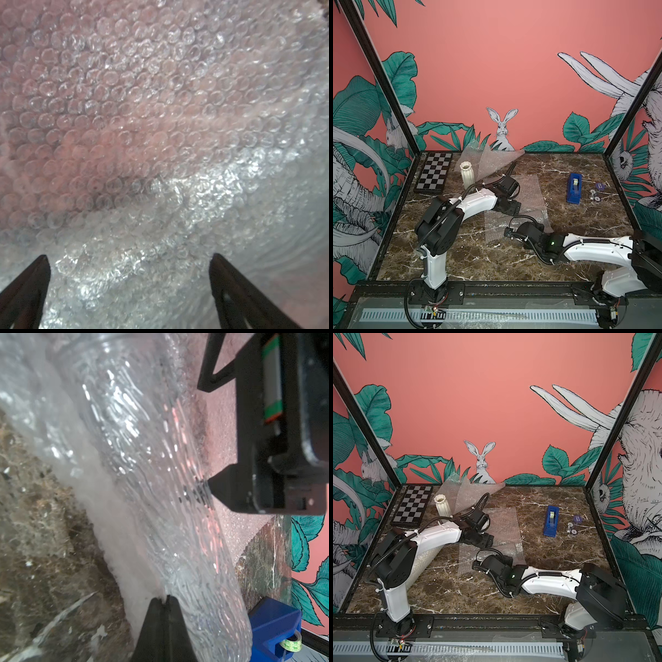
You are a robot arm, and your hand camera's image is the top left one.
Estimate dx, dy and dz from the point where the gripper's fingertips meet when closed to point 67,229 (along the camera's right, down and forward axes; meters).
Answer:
(-0.045, -0.008, 0.018)

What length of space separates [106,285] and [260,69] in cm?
17.6

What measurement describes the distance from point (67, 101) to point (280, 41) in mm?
150

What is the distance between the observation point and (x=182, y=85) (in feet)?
0.41

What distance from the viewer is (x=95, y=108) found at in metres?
0.11

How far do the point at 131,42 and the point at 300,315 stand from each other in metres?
0.24

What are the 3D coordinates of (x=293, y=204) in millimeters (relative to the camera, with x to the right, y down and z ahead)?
(96, 28, 164)

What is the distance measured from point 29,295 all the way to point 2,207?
0.195ft

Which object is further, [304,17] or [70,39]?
[304,17]

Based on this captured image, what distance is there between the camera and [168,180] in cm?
13.1

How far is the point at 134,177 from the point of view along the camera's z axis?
0.12 metres

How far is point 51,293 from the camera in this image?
0.11m

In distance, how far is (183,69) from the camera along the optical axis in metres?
0.12

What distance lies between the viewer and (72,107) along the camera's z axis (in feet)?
0.34

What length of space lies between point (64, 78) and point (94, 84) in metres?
0.02

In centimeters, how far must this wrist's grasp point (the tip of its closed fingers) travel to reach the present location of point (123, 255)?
3.5

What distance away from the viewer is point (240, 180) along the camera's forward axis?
0.15m

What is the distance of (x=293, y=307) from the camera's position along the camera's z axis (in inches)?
6.96

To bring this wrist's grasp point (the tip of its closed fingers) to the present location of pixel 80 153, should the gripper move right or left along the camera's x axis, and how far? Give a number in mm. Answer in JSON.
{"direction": "left", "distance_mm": 35}

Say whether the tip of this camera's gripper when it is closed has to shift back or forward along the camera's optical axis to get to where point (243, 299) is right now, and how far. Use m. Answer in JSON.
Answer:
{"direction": "back", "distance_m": 0.018}

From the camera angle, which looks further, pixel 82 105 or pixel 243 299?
pixel 82 105

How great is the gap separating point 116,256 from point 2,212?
78 mm

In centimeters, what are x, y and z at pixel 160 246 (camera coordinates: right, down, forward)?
(-0.4, 5.4, 13.5)

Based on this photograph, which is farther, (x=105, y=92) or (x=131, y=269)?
(x=131, y=269)

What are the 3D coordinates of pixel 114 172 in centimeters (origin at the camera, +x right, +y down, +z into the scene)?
(-3.3, 0.5, 11.8)

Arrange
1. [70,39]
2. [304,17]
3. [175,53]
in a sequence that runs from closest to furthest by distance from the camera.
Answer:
[70,39] → [175,53] → [304,17]

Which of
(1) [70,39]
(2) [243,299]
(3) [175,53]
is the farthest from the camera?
(3) [175,53]
